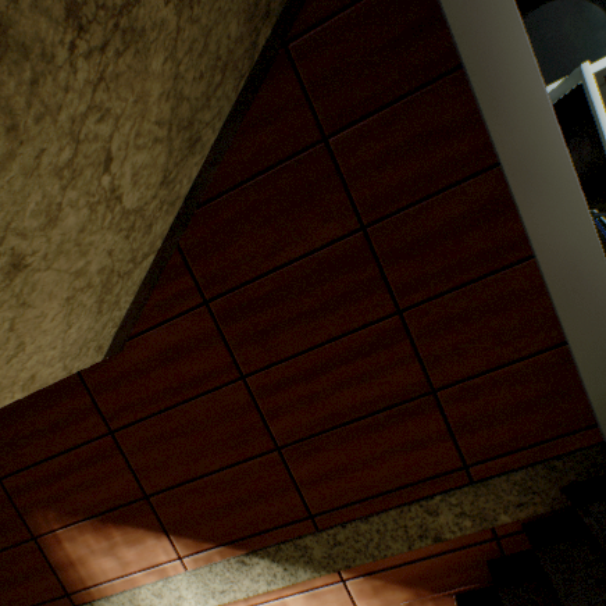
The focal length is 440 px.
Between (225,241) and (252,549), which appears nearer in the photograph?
(225,241)

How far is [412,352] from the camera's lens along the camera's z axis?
2507mm

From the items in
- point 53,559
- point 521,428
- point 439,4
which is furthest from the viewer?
point 53,559

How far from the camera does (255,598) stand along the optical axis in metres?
2.89

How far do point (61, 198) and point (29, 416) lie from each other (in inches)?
83.8

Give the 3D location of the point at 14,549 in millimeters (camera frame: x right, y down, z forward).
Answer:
(-2137, 1831, 3119)

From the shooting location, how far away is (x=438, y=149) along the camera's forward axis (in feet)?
7.69

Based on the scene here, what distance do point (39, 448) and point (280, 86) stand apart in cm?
276

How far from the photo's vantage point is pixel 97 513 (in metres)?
2.97

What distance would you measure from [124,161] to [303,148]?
1056 millimetres

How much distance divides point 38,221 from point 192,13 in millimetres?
859

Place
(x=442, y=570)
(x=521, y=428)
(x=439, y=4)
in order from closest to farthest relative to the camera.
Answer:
1. (x=439, y=4)
2. (x=521, y=428)
3. (x=442, y=570)

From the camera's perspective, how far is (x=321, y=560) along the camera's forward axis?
274 cm

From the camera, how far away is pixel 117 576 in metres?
3.02

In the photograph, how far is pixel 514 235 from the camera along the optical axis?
2.35m

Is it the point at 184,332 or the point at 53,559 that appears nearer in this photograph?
the point at 184,332

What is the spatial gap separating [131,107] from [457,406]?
7.06ft

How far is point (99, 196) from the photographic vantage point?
1643mm

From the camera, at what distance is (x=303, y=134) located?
7.96 feet

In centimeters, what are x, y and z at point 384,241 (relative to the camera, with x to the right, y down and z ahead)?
(44, -32, 244)

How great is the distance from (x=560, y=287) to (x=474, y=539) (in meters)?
1.57

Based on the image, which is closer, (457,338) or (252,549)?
(457,338)

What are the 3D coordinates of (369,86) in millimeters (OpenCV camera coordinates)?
(333, -1083, 2352)
